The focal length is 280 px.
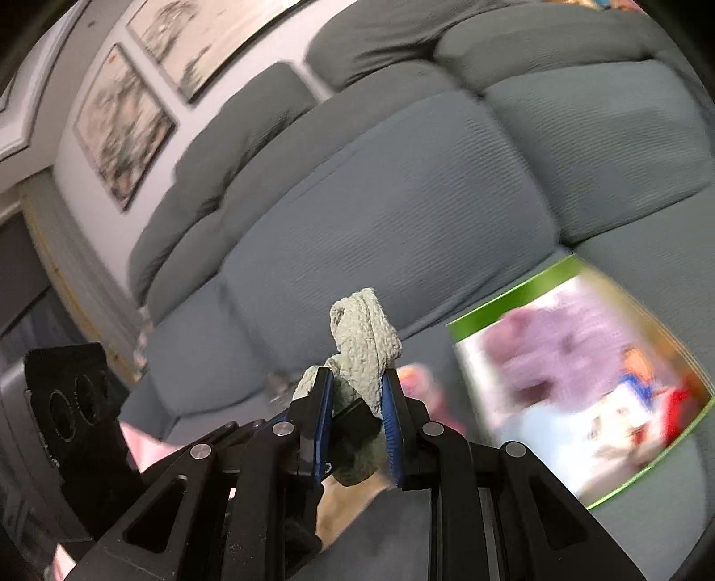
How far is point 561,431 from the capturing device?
0.465 ft

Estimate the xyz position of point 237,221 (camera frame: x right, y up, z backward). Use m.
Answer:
(-0.312, 0.224, -0.659)

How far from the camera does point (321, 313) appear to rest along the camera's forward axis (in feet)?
1.723

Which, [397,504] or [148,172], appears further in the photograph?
[148,172]

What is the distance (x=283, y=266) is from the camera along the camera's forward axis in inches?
20.74

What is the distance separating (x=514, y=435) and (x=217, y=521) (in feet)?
0.668

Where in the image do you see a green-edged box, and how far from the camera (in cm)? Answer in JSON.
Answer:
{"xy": [514, 297], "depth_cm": 31.0}

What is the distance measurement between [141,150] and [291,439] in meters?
1.312

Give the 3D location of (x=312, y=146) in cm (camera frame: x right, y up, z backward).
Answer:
(-9.4, 35.1, -53.2)

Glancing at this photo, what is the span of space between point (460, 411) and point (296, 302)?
1.201 feet

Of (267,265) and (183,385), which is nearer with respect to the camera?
(267,265)

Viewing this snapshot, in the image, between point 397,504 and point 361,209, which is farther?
point 361,209

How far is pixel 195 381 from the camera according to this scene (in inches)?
28.56

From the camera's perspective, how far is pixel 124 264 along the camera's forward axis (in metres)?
1.151

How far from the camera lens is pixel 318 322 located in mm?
537

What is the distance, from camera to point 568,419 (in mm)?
144

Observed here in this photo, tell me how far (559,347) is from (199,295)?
2.685 ft

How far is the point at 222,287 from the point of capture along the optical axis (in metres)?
0.655
